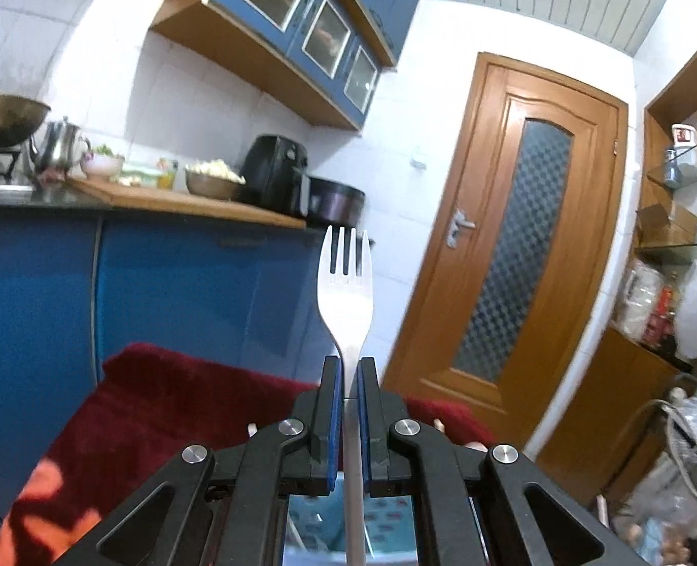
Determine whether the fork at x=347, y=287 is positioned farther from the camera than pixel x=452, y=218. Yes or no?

No

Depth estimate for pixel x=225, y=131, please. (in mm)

Approximately 1093 millimeters

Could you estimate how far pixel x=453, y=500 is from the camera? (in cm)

Approximately 5.0 centimeters

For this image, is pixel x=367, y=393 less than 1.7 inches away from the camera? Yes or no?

No

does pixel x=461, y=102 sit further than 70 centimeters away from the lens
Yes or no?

Yes

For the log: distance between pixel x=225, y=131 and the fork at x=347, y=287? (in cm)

Approximately 124.1 centimeters

